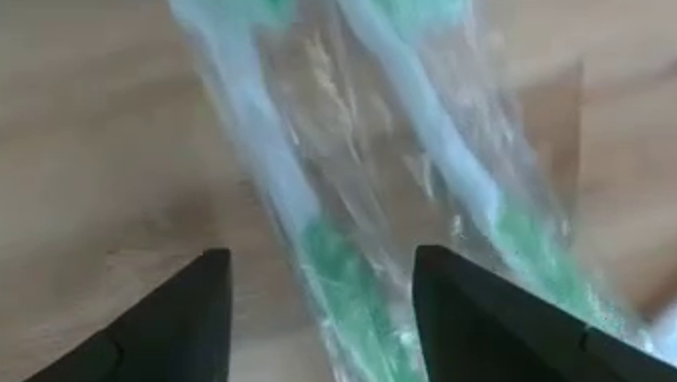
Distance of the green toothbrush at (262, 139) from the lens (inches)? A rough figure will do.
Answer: 4 in.
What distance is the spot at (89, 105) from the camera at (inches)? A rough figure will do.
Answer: 4 in.
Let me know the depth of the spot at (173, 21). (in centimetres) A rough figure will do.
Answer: 9 cm.
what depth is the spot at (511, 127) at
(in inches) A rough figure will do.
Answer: 5 in.
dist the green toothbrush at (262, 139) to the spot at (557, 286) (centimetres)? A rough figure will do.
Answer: 7 cm.
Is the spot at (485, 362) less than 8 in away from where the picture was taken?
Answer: Yes.
